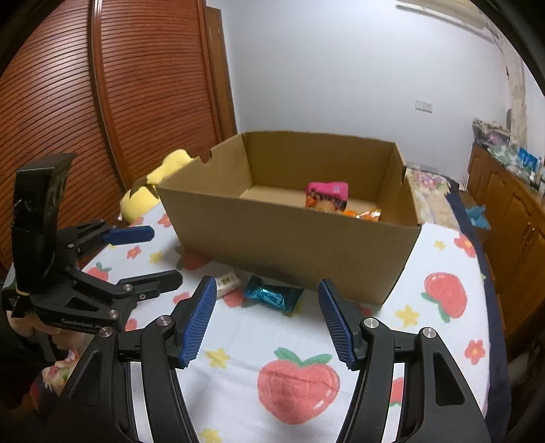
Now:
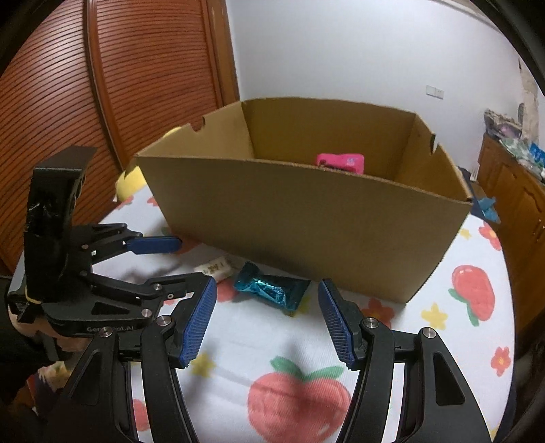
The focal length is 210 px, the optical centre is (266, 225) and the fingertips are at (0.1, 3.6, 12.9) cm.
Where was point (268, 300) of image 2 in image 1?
[270, 304]
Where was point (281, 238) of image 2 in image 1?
[280, 256]
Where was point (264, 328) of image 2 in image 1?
[268, 326]
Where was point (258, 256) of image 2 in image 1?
[260, 270]
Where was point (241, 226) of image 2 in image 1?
[248, 247]
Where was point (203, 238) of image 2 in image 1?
[213, 256]
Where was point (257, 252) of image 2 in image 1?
[259, 267]
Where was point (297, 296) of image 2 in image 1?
[293, 301]
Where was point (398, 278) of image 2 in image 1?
[371, 284]
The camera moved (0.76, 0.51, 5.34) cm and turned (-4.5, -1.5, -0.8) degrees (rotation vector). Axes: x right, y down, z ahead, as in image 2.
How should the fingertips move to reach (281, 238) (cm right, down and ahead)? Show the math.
Match in image 1: (280, 256)
Lens distortion: small
Corrected for the turn = (280, 256) rotated by (4.5, 1.5, 0.8) degrees = (285, 240)
Disparity in x = 285 - 281 = 4 px, too small to triangulate
Depth by eye ~ 17.0 cm
Right of the camera = (x - centre x) * depth / focal length = (281 - 266) * 17.0 / 210 = 1.2 cm
Down from the camera = (y - centre y) * depth / focal length = (238 - 225) * 17.0 / 210 = 1.1 cm
Offset = (right, down, depth) - fingertips = (1.2, 1.1, 17.0) - (0.1, 3.6, 12.9) = (1.1, -2.5, 4.1) cm
Would closing now pinch that exact spot? no
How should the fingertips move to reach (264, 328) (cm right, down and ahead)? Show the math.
Match in image 1: (268, 326)
Lens distortion: too large to triangulate
Depth by eye ~ 16.7 cm
Right of the camera ~ -0.2 cm
Down from the camera ~ 8.9 cm
Offset = (right, down, depth) - fingertips = (-0.2, 8.9, 16.7) - (0.1, 3.6, 12.9) = (-0.3, 5.3, 3.8) cm
Would closing now pinch that exact spot? no
